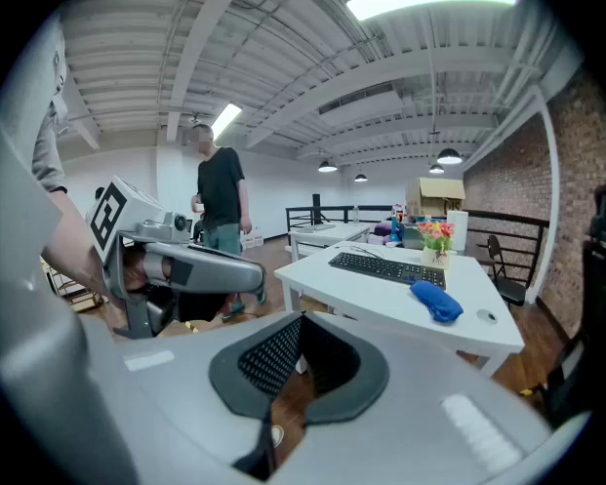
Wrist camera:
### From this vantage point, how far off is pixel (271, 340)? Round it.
roughly 0.07 m

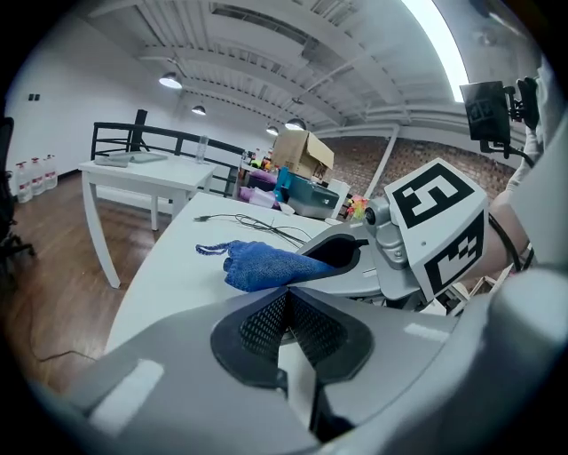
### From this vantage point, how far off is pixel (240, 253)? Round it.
roughly 0.13 m

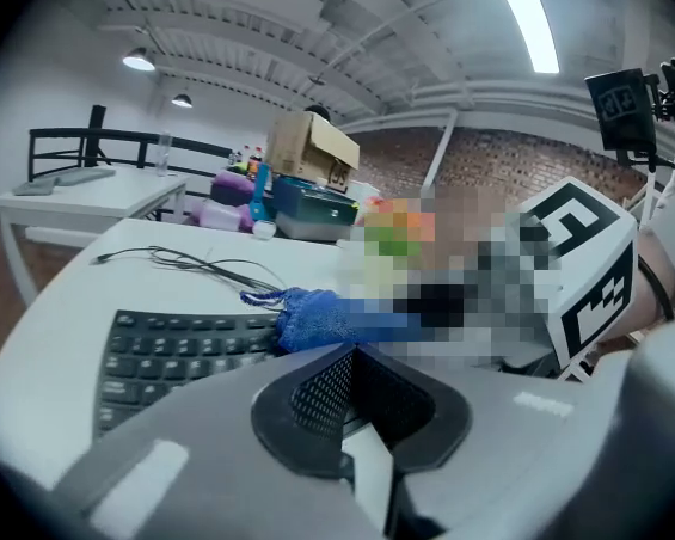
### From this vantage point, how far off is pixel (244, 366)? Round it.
roughly 0.12 m

